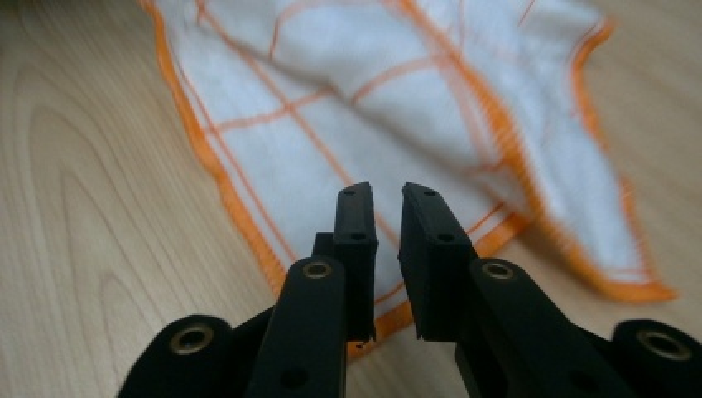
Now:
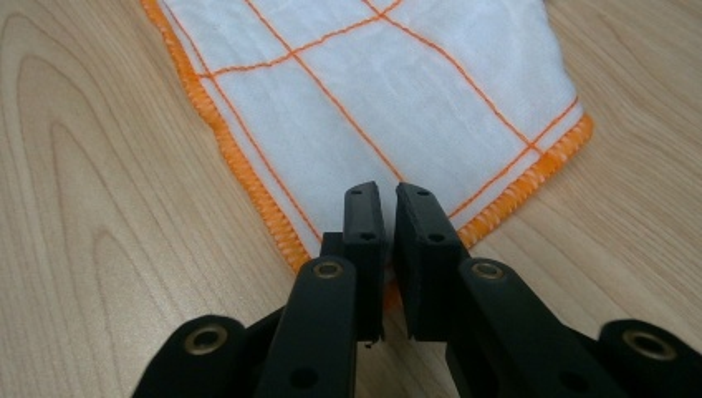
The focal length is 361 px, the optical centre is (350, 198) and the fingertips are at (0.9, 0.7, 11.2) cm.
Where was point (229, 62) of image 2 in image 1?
[230, 115]
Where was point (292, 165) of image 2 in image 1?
[286, 215]
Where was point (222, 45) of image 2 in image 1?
[225, 100]
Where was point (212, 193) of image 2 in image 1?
[210, 239]
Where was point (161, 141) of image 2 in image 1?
[164, 190]
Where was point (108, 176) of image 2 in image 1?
[114, 223]
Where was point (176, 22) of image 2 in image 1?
[184, 78]
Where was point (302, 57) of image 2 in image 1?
[297, 111]
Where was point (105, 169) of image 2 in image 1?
[111, 217]
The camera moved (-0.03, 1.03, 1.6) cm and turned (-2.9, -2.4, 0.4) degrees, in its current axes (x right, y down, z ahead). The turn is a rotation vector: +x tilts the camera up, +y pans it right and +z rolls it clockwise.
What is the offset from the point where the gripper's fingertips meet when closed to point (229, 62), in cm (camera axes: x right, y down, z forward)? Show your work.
Same point in image 1: (230, 115)
Lens distortion: small
With the camera's turn undone = (230, 115) rotated by (2.9, 2.4, -0.4) degrees = (245, 98)
Parallax in y = 98 - 62 = 36 px
Pixels from centre = 98 - 198 = -100 px
Depth = (focal length * move down - pixels from centre * move ahead) / parallax = (361 * 1.03 - (-100) * 1.6) / 36 = (371.83 - (-160)) / 36 = 531.83 / 36 = 14.8 cm
Right of the camera = (x - centre x) * depth / focal length = (229 - 350) * 14.8 / 361 = -5.0 cm
Down from the camera = (y - centre y) * depth / focal length = (62 - 198) * 14.8 / 361 = -5.6 cm
Offset = (right, down, depth) - fingertips = (-5.0, -5.6, 14.8) - (0.9, 0.7, 11.2) = (-5.9, -6.3, 3.6) cm
Between the fingers? no
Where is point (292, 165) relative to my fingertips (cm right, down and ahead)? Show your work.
Same point in image 1: (286, 215)
Lens distortion: small
With the camera's turn undone = (286, 215) rotated by (2.9, 2.4, -0.4) degrees = (302, 197)
Parallax in y = 197 - 165 = 32 px
Pixels from centre = 197 - 198 = -1 px
Depth = (focal length * move down - pixels from centre * move ahead) / parallax = (361 * 1.03 - (-1) * 1.6) / 32 = (371.83 - (-1.6)) / 32 = 373.43 / 32 = 11.7 cm
Right of the camera = (x - centre x) * depth / focal length = (292 - 350) * 11.7 / 361 = -1.9 cm
Down from the camera = (y - centre y) * depth / focal length = (165 - 198) * 11.7 / 361 = -1.1 cm
Offset = (right, down, depth) - fingertips = (-1.9, -1.1, 11.7) - (0.9, 0.7, 11.2) = (-2.8, -1.8, 0.5) cm
Between the fingers? maybe
